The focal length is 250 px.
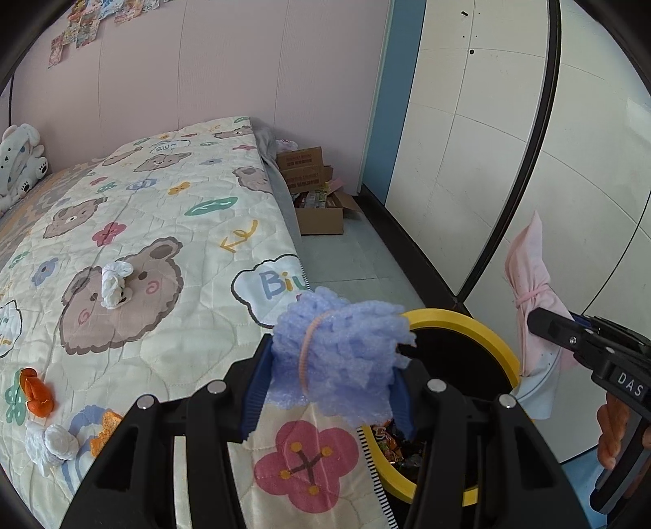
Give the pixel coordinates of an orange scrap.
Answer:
[37, 393]

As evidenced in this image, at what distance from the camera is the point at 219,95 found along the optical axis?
1.075m

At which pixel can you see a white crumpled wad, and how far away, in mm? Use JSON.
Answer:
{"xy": [116, 283], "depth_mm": 217}

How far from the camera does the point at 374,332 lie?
8.9cm

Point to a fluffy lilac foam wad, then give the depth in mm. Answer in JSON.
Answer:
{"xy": [338, 354], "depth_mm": 82}

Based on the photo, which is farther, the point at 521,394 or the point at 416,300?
the point at 416,300

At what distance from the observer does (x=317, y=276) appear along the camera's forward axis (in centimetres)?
117.5

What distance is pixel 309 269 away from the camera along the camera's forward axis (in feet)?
3.974

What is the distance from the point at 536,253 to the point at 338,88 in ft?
5.095

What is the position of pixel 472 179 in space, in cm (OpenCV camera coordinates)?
(52.6, -34.7, 73.0)

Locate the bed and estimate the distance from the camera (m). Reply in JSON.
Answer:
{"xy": [163, 204], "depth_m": 0.447}

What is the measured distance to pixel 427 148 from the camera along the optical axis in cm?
94.0

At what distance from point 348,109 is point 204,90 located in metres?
0.899

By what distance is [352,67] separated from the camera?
3.647ft

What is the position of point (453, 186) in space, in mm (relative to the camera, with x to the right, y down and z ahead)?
(498, -350, 834)

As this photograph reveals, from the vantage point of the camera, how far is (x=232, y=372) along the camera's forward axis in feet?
0.286

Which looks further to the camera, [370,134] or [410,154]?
[370,134]

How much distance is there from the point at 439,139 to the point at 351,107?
0.732 meters

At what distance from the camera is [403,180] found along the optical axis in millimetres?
1170

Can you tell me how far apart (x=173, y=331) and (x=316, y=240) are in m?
1.203

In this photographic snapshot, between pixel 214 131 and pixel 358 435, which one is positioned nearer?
pixel 358 435

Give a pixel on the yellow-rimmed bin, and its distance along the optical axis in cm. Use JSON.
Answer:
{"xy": [468, 326], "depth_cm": 32.9}
